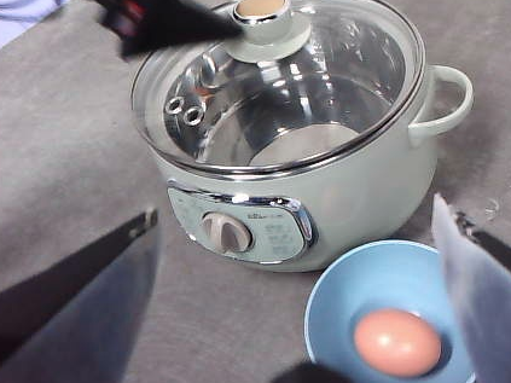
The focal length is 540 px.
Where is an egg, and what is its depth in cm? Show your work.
Location: (395, 342)
Edges: (357, 326), (439, 359)
Span in pixels = √((439 - 357)² + (359 - 326)²) = 88 px
Actual span ≈ 5.6 cm
Depth = focal length × actual span / span in pixels = 540 × 5.6 / 88 = 34.4 cm
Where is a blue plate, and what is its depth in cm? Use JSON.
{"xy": [384, 273], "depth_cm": 40.2}
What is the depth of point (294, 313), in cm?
42.8
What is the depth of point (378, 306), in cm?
40.3
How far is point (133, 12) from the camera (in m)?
0.36
